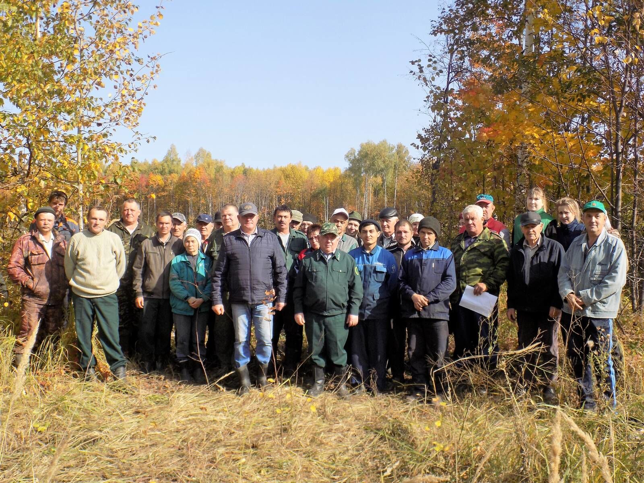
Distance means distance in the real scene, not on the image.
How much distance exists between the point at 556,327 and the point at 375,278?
184 centimetres

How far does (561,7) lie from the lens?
5754 millimetres

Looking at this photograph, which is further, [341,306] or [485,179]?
[485,179]

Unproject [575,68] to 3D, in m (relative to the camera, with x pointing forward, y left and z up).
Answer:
(5.91, -2.97, 2.02)

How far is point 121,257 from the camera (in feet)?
18.5

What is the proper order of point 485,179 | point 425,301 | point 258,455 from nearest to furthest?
point 258,455 < point 425,301 < point 485,179

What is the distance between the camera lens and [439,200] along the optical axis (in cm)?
967

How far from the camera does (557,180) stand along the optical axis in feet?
22.2

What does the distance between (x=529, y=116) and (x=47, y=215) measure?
5880 mm

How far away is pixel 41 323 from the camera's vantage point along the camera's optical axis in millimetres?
5590

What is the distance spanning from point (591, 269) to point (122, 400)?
444 centimetres

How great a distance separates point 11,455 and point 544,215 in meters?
5.23

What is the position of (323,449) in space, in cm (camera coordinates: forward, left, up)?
(380, -1, -156)

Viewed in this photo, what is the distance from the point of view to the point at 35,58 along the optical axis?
6.46 meters

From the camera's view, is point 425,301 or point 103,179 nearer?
point 425,301

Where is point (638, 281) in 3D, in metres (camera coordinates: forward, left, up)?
(6.24, -3.90, -0.49)

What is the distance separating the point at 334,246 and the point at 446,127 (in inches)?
159

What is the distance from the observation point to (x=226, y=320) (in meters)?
5.87

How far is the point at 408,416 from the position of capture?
4273mm

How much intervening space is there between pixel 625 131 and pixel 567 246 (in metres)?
1.83

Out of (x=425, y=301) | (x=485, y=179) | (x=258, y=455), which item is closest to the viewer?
(x=258, y=455)

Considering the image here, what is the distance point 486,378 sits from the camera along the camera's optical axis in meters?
4.81

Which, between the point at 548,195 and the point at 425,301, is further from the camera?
the point at 548,195
